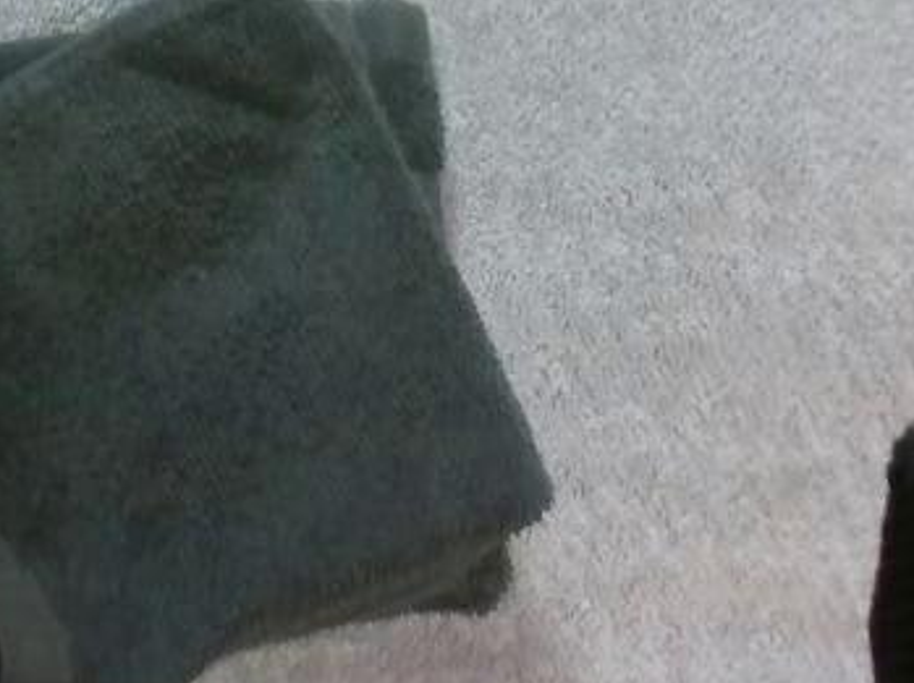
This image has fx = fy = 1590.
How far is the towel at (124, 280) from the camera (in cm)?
37.0
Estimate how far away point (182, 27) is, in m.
0.367
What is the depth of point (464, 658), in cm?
39.6
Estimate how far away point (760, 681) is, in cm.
39.5
